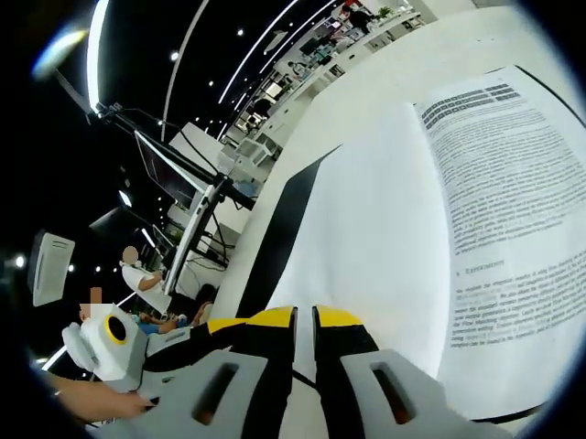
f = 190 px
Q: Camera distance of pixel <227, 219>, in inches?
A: About 75.0 in
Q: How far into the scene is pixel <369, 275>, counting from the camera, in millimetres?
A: About 132 mm
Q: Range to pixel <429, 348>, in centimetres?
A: About 6.8 cm
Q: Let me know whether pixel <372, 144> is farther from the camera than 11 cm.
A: Yes
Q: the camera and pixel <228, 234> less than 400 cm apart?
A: Yes
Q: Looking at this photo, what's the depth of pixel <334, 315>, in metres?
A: About 0.095 m
